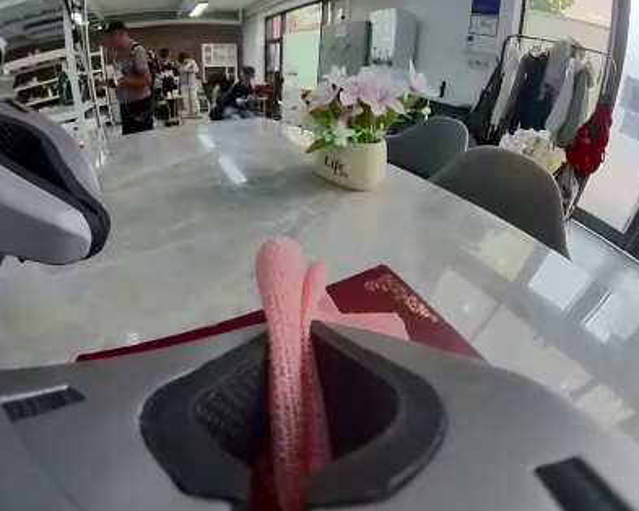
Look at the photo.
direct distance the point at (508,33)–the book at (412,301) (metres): 2.9
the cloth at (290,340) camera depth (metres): 0.1
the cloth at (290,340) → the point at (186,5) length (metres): 6.4
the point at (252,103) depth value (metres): 3.1
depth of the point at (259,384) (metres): 0.1
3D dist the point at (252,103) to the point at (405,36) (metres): 2.3
